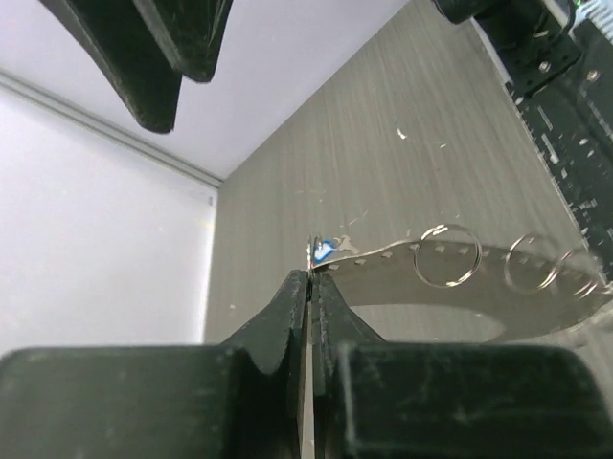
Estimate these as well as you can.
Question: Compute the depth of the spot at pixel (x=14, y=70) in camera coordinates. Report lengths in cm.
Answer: 85.4 cm

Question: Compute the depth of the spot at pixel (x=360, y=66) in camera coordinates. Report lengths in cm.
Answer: 78.1 cm

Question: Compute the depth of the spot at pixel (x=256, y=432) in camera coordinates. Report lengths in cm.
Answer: 5.1 cm

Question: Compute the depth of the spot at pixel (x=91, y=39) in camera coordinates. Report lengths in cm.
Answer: 16.6 cm

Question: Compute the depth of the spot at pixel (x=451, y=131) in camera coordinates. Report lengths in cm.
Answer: 54.1 cm

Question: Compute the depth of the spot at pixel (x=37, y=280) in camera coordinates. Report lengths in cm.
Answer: 74.1 cm

